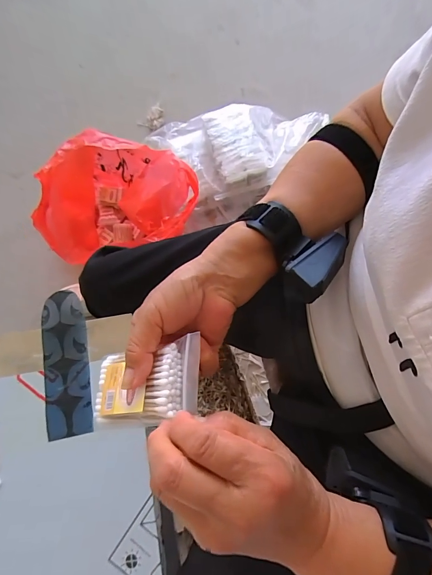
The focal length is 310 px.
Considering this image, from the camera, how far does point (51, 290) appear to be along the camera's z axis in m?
0.916

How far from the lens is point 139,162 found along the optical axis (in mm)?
847

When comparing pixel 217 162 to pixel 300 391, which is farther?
pixel 217 162

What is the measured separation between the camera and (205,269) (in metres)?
0.247

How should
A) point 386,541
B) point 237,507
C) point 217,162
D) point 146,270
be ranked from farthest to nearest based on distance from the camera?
point 217,162 → point 146,270 → point 386,541 → point 237,507

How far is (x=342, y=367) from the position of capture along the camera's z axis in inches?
11.17

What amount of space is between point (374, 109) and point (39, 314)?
3.133ft

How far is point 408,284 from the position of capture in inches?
6.65

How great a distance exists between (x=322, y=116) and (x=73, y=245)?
738 millimetres

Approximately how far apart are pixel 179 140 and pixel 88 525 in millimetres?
831

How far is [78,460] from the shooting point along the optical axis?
39.5 cm

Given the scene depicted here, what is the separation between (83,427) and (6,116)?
3.966 feet

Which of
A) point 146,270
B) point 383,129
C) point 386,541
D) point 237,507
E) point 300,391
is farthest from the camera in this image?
point 146,270

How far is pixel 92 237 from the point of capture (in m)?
0.919

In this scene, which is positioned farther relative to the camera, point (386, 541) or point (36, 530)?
point (36, 530)

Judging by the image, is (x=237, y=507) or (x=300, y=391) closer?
(x=237, y=507)

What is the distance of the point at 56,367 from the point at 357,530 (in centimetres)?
38.0

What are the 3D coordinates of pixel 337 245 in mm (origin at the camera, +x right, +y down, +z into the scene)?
(102, -35, 264)

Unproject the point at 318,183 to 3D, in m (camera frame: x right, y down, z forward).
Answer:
(0.087, -0.088, 0.266)

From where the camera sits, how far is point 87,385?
1.369ft

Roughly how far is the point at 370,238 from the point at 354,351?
121 millimetres

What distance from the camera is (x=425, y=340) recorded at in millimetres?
166

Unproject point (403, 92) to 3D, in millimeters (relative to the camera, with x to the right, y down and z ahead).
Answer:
(130, -136, 218)
